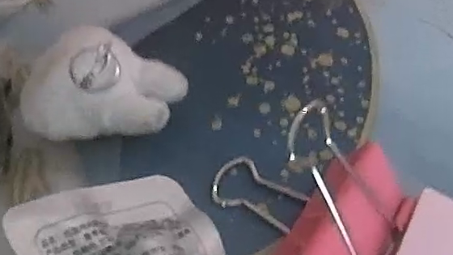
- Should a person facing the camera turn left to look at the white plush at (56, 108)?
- no
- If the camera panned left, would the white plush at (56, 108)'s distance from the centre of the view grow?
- no
